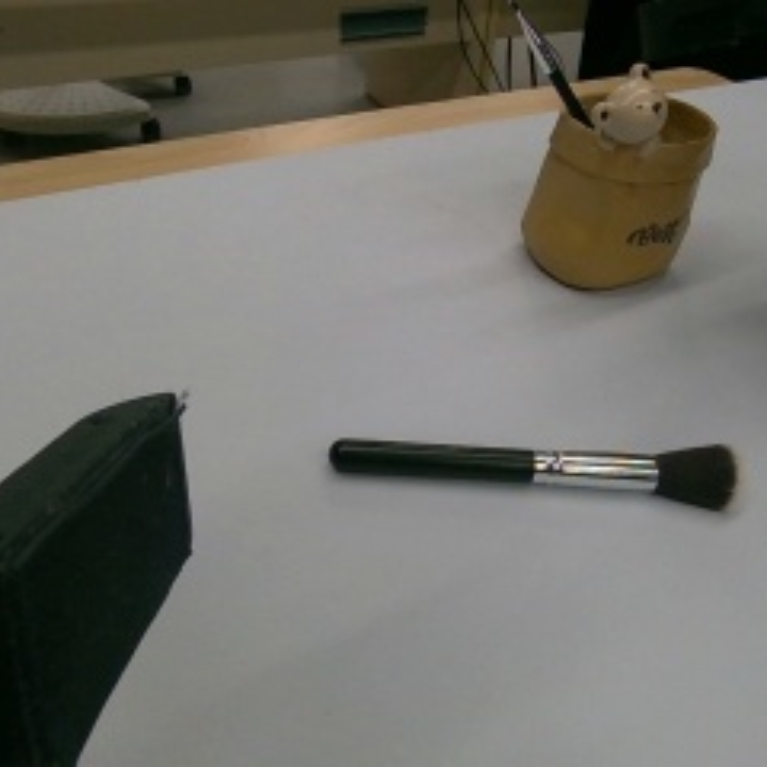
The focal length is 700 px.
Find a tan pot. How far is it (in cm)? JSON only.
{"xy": [615, 199], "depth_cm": 32.2}
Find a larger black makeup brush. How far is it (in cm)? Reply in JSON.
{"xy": [538, 468], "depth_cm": 25.2}
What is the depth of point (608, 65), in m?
1.366
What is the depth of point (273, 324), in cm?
31.8
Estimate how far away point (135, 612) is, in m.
0.083
